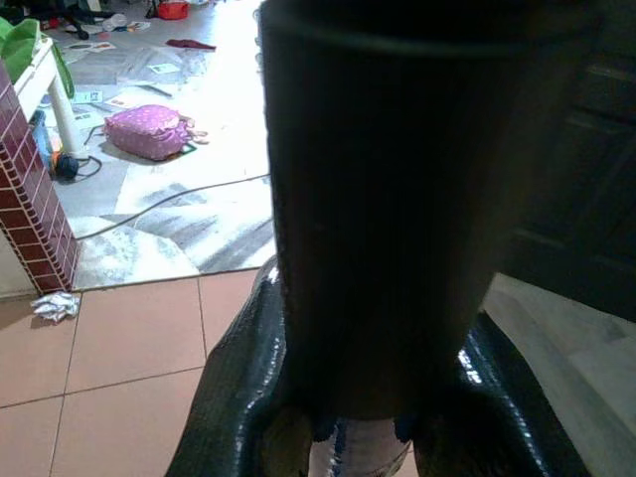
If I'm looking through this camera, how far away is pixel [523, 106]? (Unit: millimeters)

49 mm.

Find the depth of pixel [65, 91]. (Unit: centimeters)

129 cm.

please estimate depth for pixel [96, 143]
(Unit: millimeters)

1519 mm.

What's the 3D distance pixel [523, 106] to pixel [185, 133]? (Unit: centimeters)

158 cm.

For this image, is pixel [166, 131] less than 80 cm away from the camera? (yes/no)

No.

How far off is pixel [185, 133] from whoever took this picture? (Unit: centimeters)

150 cm.

